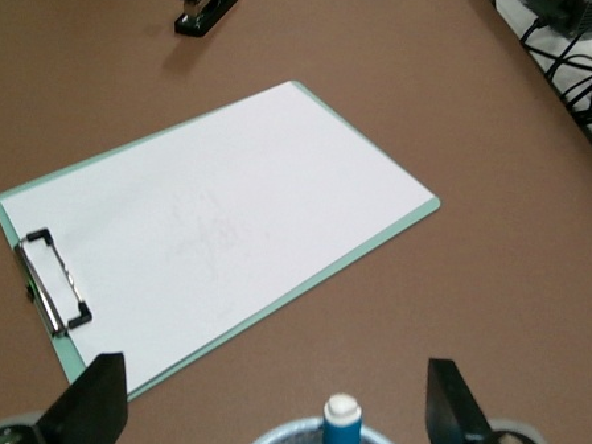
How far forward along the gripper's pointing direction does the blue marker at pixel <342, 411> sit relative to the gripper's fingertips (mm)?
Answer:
28 mm in the pointing direction.
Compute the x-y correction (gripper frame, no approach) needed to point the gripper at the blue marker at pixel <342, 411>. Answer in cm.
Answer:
The in-plane displacement from the gripper axis to the blue marker at pixel <342, 411> amounts to 2 cm right and 3 cm down.
